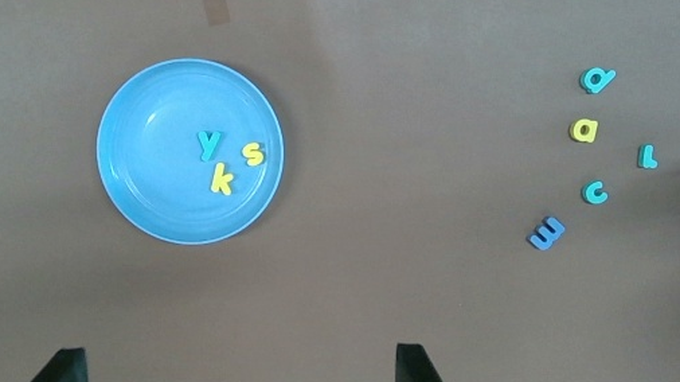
Can you tell me the distance from the gripper's fingers to the blue plate at (157,174)?
=> ~42.7 centimeters
